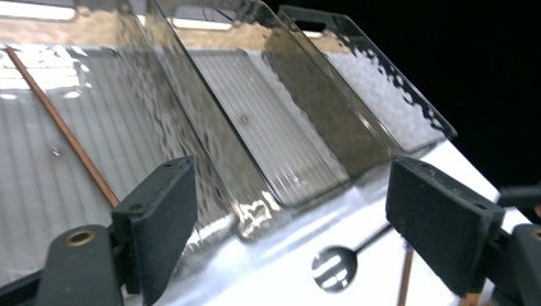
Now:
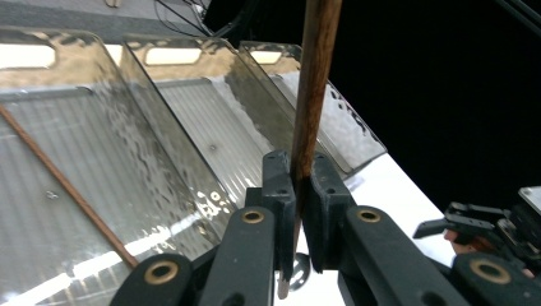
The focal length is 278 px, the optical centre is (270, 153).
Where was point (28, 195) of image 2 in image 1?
[30, 149]
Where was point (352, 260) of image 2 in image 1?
on the gripper
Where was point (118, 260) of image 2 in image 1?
hidden
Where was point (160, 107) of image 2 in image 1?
[180, 59]
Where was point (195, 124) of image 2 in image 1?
[226, 94]
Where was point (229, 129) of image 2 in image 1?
[263, 102]
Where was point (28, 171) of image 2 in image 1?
[35, 124]
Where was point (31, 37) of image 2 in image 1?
out of view
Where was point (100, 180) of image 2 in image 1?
[111, 141]
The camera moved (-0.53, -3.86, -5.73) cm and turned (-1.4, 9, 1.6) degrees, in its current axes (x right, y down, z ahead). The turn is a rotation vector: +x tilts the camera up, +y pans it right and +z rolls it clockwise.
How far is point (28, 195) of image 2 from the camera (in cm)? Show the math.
Match in image 1: (30, 149)
Lens distortion: small
Corrected for the turn = (30, 149) rotated by (1.4, -9, -1.6) degrees = (-59, 149)
Disparity in x = -59 - 28 = -87 px
Pixels from centre = -59 - 270 = -329 px
Depth = (focal length * move right - pixels from centre * move ahead) / disparity = (278 * (-0.53) - (-329) * (-5.73)) / (-87) = (-147.34 - 1885.17) / (-87) = -2032.51 / (-87) = 23.4 cm
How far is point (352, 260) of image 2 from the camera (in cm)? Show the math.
Match in image 1: it moves with the camera, so can't triangulate
Depth by eye ~ 7.0 cm
